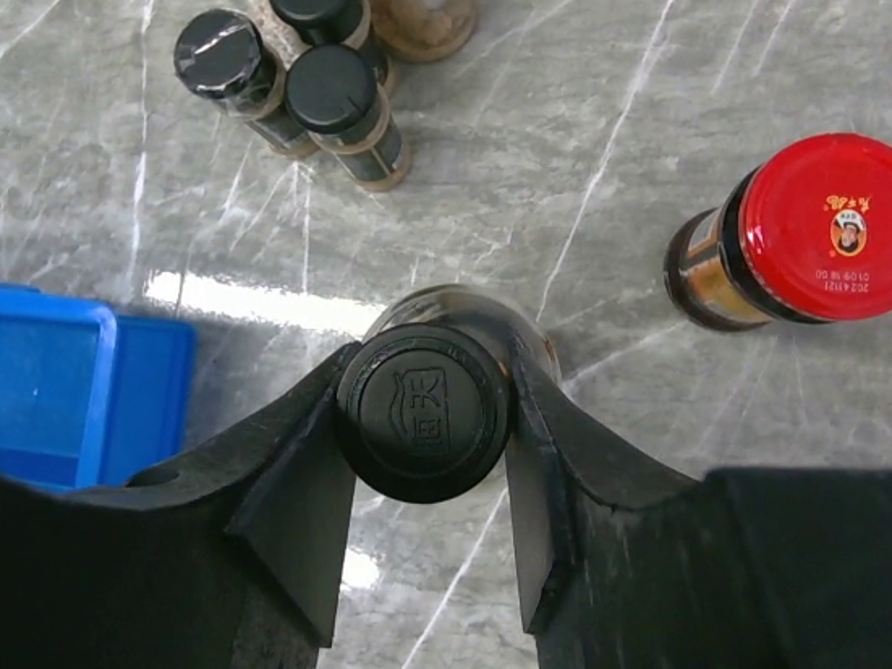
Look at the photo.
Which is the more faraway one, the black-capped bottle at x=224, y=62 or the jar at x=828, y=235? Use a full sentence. Checking the black-capped bottle at x=224, y=62 against the jar at x=828, y=235, the farther from the camera turns out to be the black-capped bottle.
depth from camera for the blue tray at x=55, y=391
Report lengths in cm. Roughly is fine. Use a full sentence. The blue tray at x=55, y=391 appears at a camera distance of 37 cm.
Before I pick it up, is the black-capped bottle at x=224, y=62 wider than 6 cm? no
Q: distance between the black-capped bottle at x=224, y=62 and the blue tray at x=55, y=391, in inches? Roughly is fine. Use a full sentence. In the real scene, the black-capped bottle at x=224, y=62 and the blue tray at x=55, y=391 are separated by 9 in, point to point.
